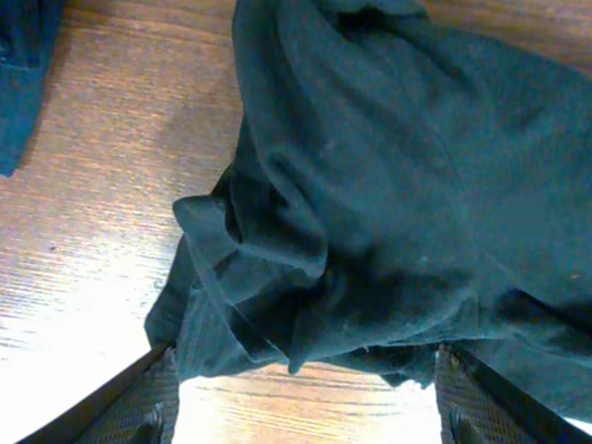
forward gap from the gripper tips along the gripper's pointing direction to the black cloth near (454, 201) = 7.9cm.
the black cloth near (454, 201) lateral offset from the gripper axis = Right: 6.0cm.
